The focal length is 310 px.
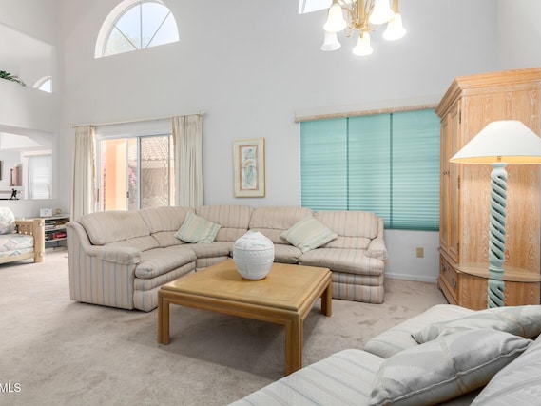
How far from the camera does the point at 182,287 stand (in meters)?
2.12

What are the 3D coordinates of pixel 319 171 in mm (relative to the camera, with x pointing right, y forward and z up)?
(666, 4243, 426)

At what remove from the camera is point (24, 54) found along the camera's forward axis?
673cm

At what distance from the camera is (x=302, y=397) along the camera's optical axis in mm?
1002

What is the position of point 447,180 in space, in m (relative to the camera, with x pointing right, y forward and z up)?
(1.77, 3.19, 0.23)

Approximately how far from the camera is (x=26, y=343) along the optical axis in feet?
7.02

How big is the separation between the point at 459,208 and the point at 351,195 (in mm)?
1584

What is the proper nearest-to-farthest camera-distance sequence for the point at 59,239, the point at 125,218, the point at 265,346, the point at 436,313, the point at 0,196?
1. the point at 436,313
2. the point at 265,346
3. the point at 125,218
4. the point at 59,239
5. the point at 0,196

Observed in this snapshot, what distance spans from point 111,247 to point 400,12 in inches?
163

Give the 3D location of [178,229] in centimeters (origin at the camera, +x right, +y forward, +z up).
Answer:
(-128, 423, -37)

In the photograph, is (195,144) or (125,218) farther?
(195,144)

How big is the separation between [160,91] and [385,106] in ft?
11.5

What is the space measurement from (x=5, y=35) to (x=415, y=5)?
7.25 m

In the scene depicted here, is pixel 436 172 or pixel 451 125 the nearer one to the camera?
pixel 451 125

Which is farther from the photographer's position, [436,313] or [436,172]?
[436,172]

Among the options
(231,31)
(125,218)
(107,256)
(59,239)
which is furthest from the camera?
(59,239)

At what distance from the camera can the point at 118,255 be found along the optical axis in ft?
9.18

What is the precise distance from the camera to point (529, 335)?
3.33 feet

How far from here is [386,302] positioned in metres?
3.09

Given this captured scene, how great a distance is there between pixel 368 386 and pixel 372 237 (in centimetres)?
281

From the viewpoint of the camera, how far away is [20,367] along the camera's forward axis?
1.85 m

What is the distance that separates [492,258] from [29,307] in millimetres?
3832

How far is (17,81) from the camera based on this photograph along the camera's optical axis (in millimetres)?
5227
